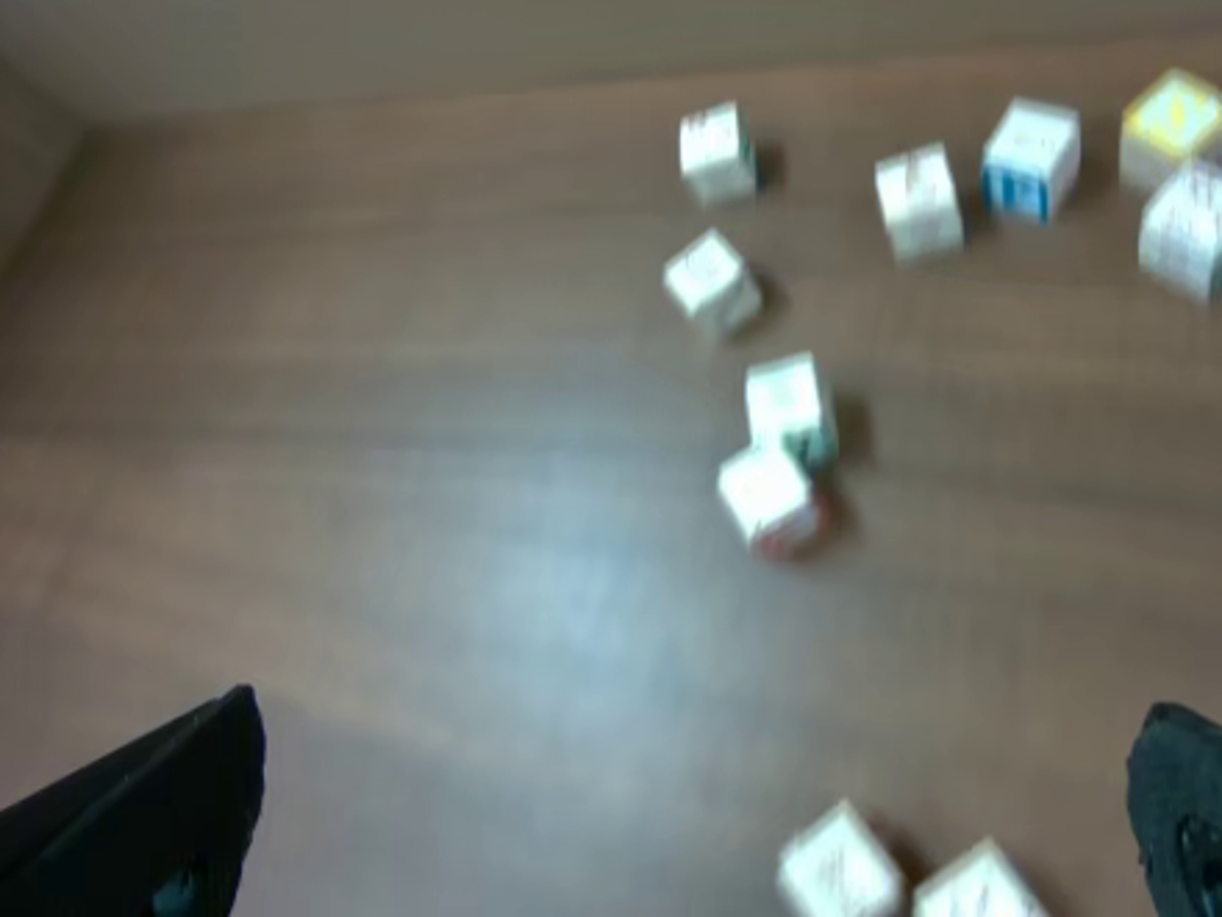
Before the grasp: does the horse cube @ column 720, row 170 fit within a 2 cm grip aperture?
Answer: Nope.
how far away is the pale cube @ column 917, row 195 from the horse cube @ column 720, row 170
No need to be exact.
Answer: 10 cm.
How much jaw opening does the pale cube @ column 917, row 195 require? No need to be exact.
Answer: 3 cm.
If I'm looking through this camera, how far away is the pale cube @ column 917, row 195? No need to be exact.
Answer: 39 cm.
